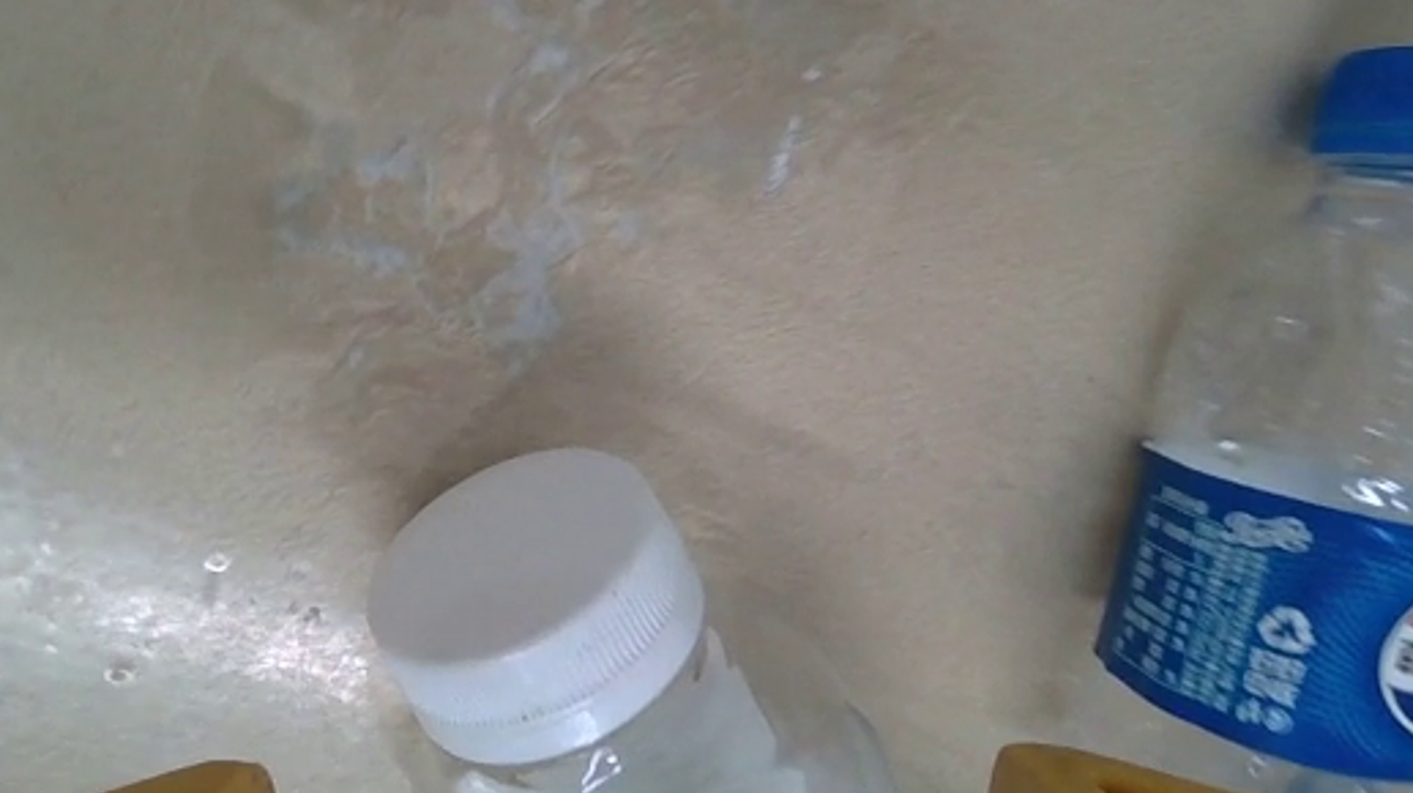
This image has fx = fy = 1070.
With x counting up from the image's left edge, would assigning the cap at (537, 597)'s x to the blue-capped bottle at (1302, 608) by mistake give an x that is too large or too small?
too small

If a sideways scanning beam hits the cap at (537, 597) after the blue-capped bottle at (1302, 608), is it travelling toward the left or right?
left

